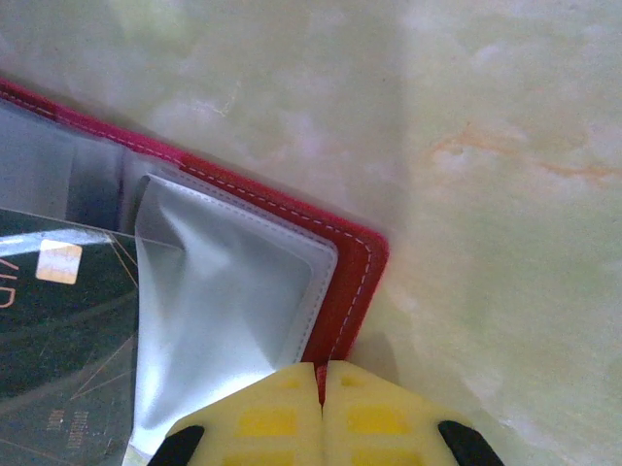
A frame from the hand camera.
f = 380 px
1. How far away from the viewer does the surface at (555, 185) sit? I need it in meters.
0.071 m or so.
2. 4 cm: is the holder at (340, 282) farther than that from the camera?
Yes.
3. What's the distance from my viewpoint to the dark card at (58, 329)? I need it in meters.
That's 0.092 m.
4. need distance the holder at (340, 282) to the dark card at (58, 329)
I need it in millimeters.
Estimated: 70 mm.
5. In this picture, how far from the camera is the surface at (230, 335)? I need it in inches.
Estimated at 4.0 in.
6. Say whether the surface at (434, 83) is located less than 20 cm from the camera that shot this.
Yes.
